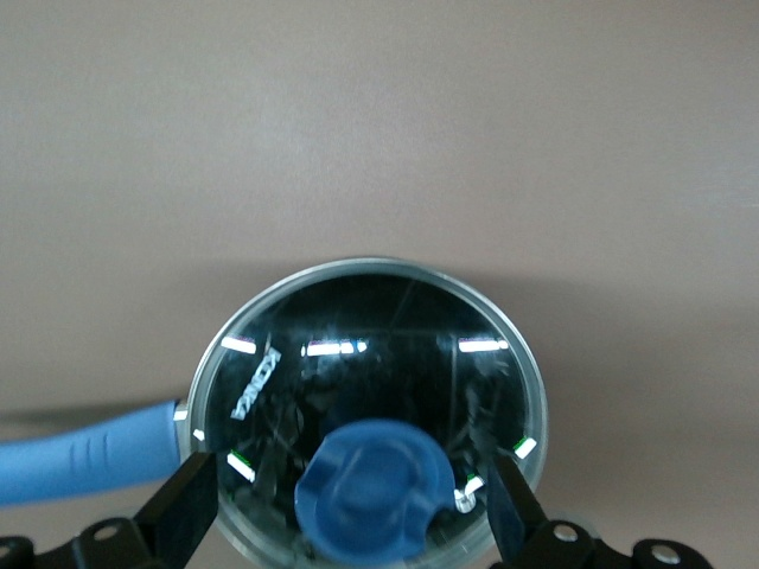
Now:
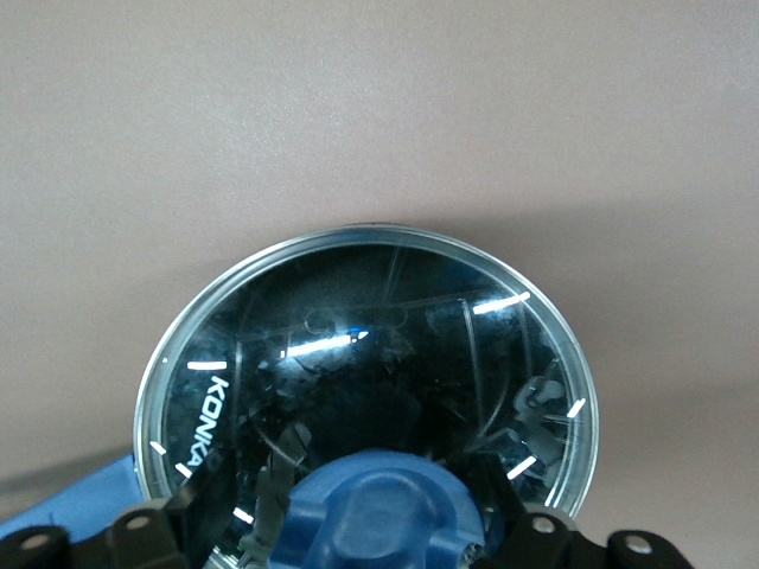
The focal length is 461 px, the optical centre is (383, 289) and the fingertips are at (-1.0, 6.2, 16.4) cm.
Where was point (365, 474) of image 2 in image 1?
[372, 436]
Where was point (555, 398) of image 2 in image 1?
[514, 426]
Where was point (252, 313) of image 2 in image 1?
[295, 314]
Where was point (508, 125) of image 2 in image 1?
[517, 205]
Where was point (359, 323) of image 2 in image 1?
[369, 339]
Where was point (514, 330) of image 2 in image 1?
[490, 369]
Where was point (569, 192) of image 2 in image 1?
[554, 267]
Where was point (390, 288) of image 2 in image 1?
[398, 315]
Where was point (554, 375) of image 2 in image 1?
[517, 405]
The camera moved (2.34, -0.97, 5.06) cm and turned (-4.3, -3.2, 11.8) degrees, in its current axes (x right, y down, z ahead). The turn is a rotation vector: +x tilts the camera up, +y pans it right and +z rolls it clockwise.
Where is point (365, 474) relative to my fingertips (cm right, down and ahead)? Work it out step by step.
In image 1: (372, 436)
Lens distortion: small
With the camera's turn undone = (372, 436) rotated by (4.3, 3.2, -11.8) degrees = (424, 396)
Parallax in y = 396 - 474 = -78 px
Pixels from centre = 396 - 289 = 107 px
Depth = (focal length * move down - pixels from centre * move ahead) / parallax = (461 * (-0.97) - 107 * 5.06) / (-78) = (-447.17 - 541.42) / (-78) = -988.59 / (-78) = 12.7 cm
Right of the camera = (x - centre x) * depth / focal length = (365 - 383) * 12.7 / 461 = -0.5 cm
Down from the camera = (y - centre y) * depth / focal length = (474 - 289) * 12.7 / 461 = 5.1 cm
Offset = (right, down, depth) - fingertips = (-0.5, 5.1, 12.7) - (-1.0, 6.2, 16.4) = (0.5, -1.1, -3.7) cm
Is that point where the fingertips would close? maybe
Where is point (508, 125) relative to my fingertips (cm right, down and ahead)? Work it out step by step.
In image 1: (517, 205)
Lens distortion: small
With the camera's turn undone = (517, 205) rotated by (4.3, 3.2, -11.8) degrees = (524, 138)
Parallax in x = 524 - 508 = 16 px
Pixels from centre = 524 - 383 = 141 px
Depth = (focal length * move right - pixels from centre * move ahead) / parallax = (461 * 2.34 - 141 * 5.06) / 16 = (1078.74 - 713.46) / 16 = 365.28 / 16 = 22.8 cm
Right of the camera = (x - centre x) * depth / focal length = (508 - 383) * 22.8 / 461 = 6.2 cm
Down from the camera = (y - centre y) * depth / focal length = (125 - 289) * 22.8 / 461 = -8.1 cm
Offset = (right, down, depth) - fingertips = (6.2, -8.1, 22.8) - (-1.0, 6.2, 16.4) = (7.2, -14.3, 6.4) cm
Is that point where the fingertips would close? no
